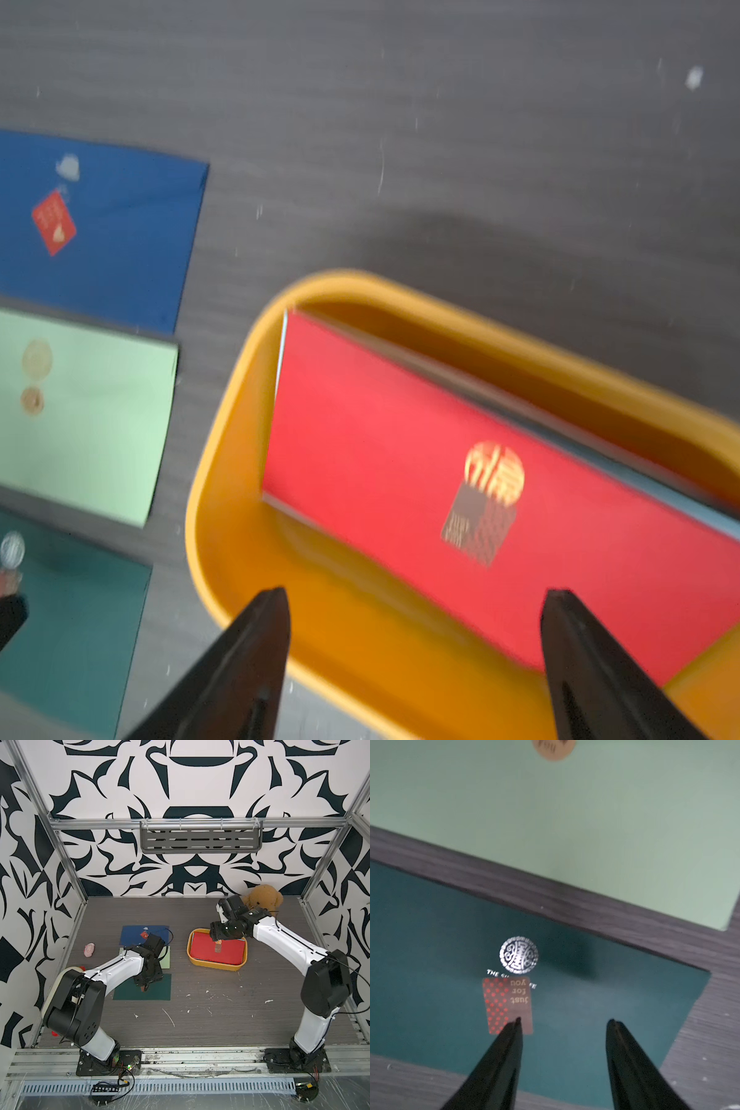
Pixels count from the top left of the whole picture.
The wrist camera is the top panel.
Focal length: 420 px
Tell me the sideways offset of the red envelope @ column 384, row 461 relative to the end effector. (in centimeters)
Roughly 2.1 cm left.
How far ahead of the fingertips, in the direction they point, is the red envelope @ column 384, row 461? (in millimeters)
89 mm.
